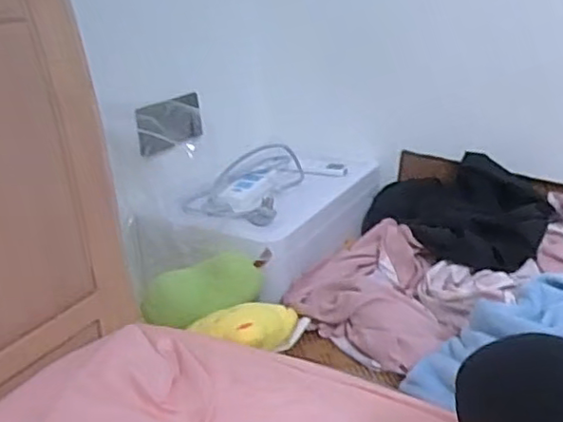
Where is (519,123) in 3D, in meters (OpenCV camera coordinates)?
(0.483, -0.178, 1.257)

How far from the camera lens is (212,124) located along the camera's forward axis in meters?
1.069

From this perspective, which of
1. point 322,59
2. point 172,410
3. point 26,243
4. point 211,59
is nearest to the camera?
point 172,410

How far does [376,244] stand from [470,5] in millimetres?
579

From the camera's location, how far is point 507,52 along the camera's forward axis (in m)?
1.242

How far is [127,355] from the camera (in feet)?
2.145

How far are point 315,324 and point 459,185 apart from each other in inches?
17.02

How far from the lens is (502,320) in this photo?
0.683 meters

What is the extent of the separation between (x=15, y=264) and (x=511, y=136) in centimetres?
99.1

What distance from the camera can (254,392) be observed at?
61.1cm

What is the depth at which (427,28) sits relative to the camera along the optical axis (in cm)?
123.9

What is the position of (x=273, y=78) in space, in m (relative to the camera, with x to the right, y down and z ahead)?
(-0.014, -0.245, 1.152)

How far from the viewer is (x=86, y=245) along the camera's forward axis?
2.319 feet

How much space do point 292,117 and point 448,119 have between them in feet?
1.091

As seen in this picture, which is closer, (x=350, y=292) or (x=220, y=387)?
(x=220, y=387)

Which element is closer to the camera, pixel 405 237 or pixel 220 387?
pixel 220 387

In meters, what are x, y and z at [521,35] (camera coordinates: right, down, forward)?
(0.475, -0.346, 1.226)

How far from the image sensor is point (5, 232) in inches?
24.20

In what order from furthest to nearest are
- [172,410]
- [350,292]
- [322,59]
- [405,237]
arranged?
[322,59]
[405,237]
[350,292]
[172,410]

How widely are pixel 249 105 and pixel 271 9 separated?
0.188 metres

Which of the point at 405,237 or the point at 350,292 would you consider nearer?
the point at 350,292

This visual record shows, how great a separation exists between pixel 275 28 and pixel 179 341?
685mm

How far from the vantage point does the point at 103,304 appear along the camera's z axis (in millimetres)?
743
